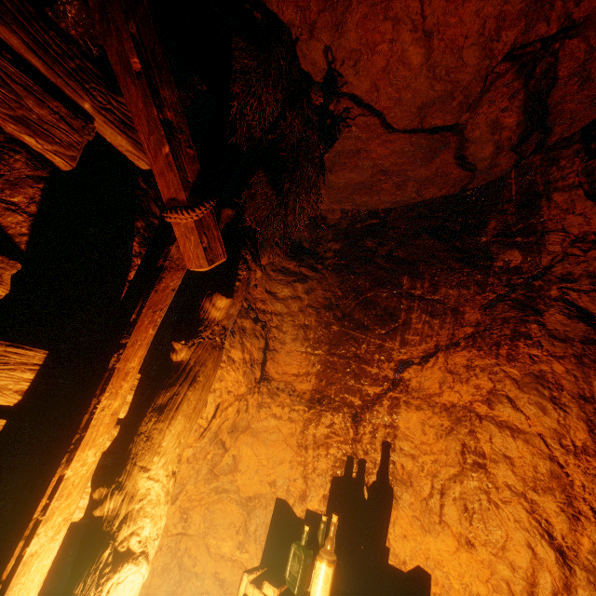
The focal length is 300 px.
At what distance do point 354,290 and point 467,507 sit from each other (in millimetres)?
2123

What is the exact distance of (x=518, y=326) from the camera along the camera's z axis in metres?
2.30

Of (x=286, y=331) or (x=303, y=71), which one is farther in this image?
(x=286, y=331)

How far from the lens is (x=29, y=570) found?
115 centimetres

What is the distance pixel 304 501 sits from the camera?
275 centimetres

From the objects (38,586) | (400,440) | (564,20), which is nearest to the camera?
(38,586)

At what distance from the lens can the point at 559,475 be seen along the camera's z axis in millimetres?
1815

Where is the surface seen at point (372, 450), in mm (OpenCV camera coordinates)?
(667, 1355, 2652)

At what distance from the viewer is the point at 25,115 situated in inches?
47.6

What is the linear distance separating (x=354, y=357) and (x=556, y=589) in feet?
6.33

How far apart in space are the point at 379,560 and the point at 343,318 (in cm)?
206

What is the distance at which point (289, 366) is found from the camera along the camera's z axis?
321cm

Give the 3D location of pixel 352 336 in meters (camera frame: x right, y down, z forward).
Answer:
(0.58, 0.41, 3.18)

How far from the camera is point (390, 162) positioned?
9.74 feet

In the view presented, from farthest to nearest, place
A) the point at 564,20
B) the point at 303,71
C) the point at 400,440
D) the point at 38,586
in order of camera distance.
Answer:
the point at 400,440, the point at 303,71, the point at 564,20, the point at 38,586

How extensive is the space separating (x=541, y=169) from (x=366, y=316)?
6.36 ft

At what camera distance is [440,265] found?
3.01 m

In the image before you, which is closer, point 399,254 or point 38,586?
point 38,586

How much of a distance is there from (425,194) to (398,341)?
164 cm

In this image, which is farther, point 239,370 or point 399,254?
point 399,254

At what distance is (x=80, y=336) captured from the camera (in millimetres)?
1549

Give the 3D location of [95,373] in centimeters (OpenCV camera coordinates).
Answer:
(-94, 35, 138)

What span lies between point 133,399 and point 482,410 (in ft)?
7.67
